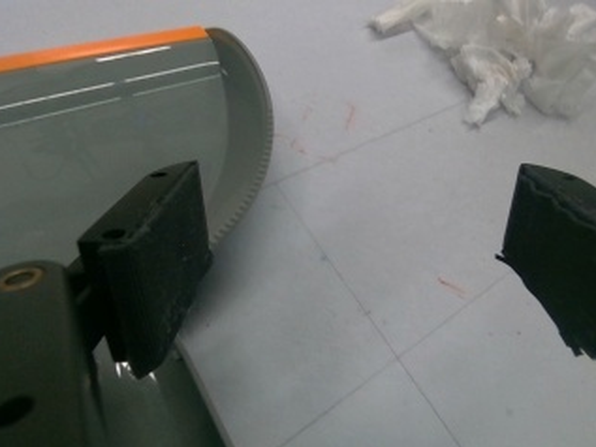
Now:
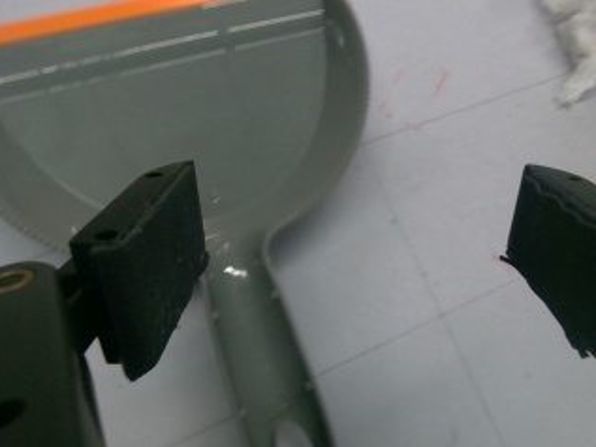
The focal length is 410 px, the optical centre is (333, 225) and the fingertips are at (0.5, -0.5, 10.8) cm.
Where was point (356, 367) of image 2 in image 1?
[307, 442]
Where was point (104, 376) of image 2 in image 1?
out of view
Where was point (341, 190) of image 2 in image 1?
[258, 232]
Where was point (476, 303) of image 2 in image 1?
[433, 336]
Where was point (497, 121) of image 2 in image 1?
[413, 146]
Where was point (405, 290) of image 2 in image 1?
[349, 335]
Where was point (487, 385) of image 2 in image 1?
[468, 435]
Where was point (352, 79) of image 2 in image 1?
[256, 117]
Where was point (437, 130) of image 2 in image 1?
[355, 160]
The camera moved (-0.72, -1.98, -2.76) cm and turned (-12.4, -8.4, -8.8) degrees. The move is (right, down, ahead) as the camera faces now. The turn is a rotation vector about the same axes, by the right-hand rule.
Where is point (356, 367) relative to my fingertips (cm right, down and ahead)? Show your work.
Match in image 1: (307, 442)
Lens distortion: small
With the camera's turn undone = (307, 442) rotated by (12.4, 8.4, 8.8) degrees = (343, 337)
Disparity in y = 337 − 367 = -30 px
Pixels from centre = 337 − 225 = 112 px
Depth = (focal length × move down − pixels from centre × move ahead) ÷ disparity = (410 × (-1.98) − 112 × (-2.76)) ÷ (-30) = (-811.8 − (-309.12)) ÷ (-30) = -502.68 ÷ (-30) = 16.8 cm
Right of the camera = (x − centre x) × depth ÷ focal length = (356 − 333) × 16.8 ÷ 410 = 0.9 cm
Down from the camera = (y − centre y) × depth ÷ focal length = (367 − 225) × 16.8 ÷ 410 = 5.8 cm
Offset = (right, down, depth) − fingertips = (0.9, 5.8, 16.8) − (0.5, -0.5, 10.8) = (0.4, 6.3, 6.0) cm
If I closed now, would that point be between the fingertips? no
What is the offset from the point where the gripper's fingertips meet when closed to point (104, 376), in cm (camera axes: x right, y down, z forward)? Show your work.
Match in image 1: out of view, so can't triangulate
Depth ≈ 16.2 cm
Right of the camera = (x − centre x) × depth ÷ focal length = (104 − 333) × 16.2 ÷ 410 = -9.0 cm
Down from the camera = (y − centre y) × depth ÷ focal length = (376 − 225) × 16.2 ÷ 410 = 6.0 cm
Offset = (right, down, depth) − fingertips = (-9.0, 6.0, 16.2) − (0.5, -0.5, 10.8) = (-9.5, 6.5, 5.4) cm
If I closed now, would that point be between the fingertips? no
